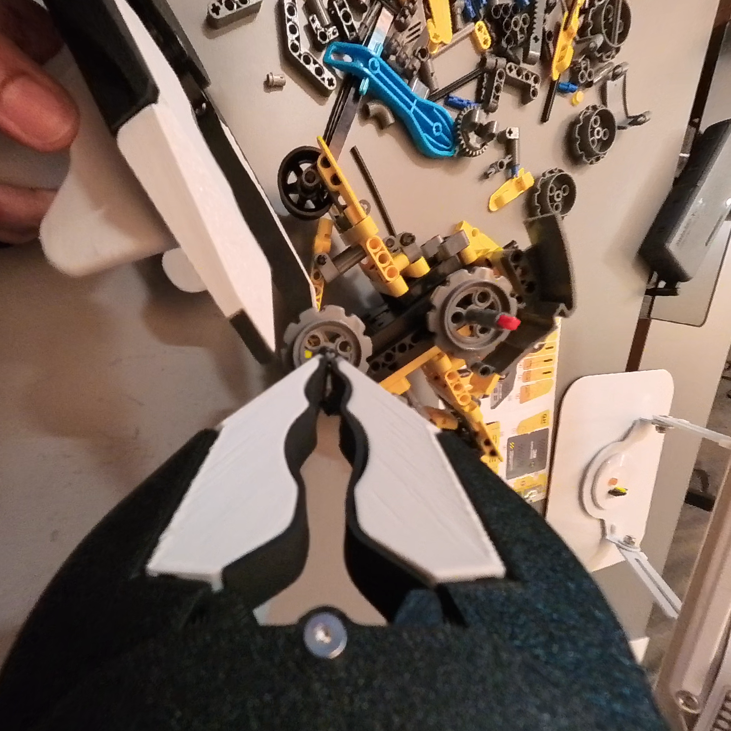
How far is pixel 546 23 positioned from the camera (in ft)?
0.966

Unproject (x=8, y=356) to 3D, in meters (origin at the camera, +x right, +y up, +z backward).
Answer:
(-0.183, 0.004, -0.177)

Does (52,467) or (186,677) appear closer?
(186,677)

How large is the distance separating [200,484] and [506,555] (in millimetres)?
62

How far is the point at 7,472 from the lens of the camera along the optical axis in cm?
18.1

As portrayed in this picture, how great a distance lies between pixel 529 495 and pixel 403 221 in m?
0.279

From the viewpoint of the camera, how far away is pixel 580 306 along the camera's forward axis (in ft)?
1.179

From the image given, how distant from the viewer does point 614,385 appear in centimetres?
39.2

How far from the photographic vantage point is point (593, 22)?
0.994ft

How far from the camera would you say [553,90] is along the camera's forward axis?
0.303 meters

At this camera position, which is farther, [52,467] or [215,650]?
[52,467]

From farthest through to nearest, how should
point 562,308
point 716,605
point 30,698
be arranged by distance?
point 716,605 > point 562,308 > point 30,698

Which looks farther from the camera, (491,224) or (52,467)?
(491,224)

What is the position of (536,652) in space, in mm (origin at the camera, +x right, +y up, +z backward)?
(24, -41, -53)

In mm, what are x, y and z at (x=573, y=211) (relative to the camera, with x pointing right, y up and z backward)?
(169, 123, -338)

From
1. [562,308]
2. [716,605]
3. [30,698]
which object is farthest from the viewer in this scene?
[716,605]

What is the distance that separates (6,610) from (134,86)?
0.273 meters

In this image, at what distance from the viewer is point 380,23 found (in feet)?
0.773

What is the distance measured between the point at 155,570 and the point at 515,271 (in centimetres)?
17.4

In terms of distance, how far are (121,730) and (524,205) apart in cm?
35.4

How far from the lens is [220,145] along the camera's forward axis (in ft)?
0.514

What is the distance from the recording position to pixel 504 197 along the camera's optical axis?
29.4 cm
